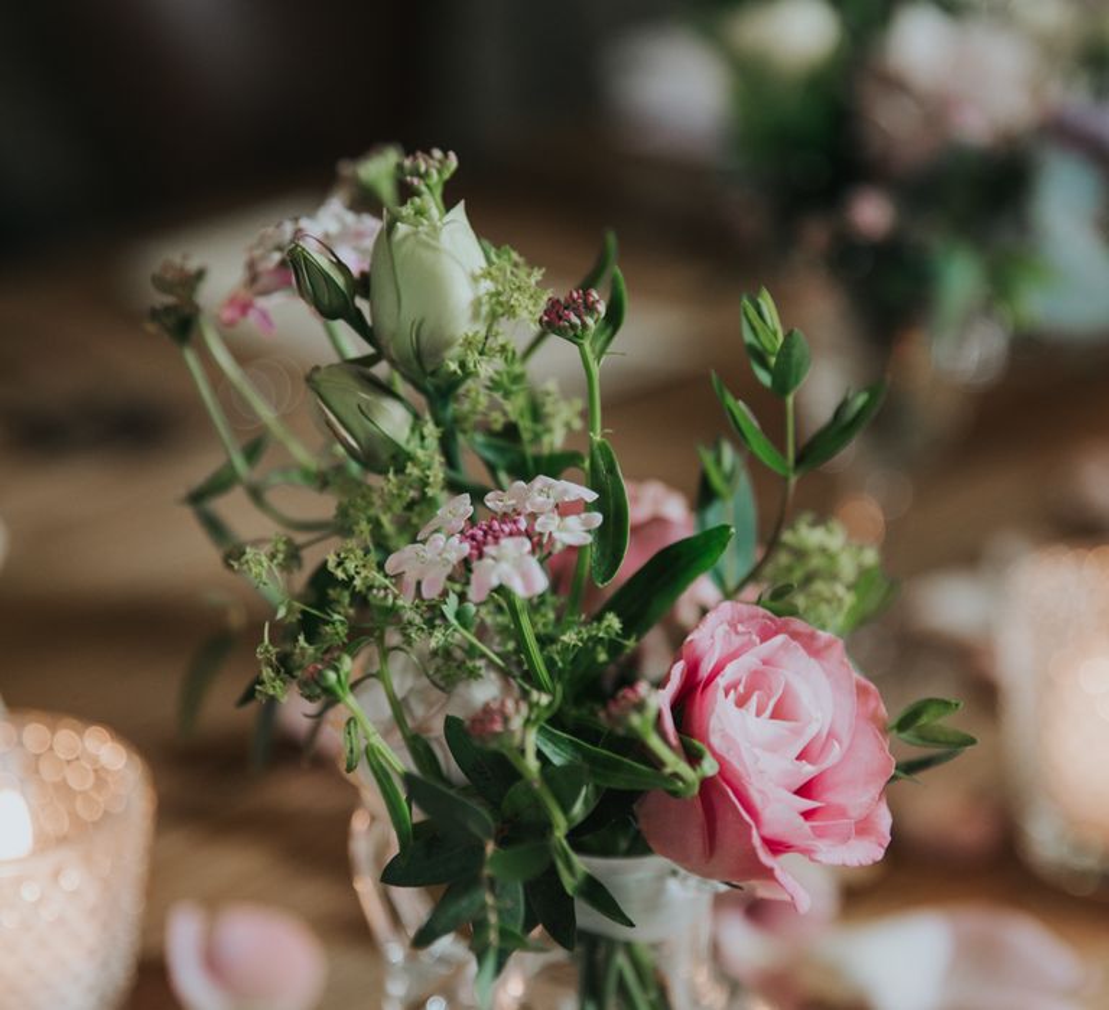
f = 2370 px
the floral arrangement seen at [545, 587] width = 17.1 cm.
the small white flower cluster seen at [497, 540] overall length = 4.1 cm.
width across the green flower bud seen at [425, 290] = 2.2 cm.
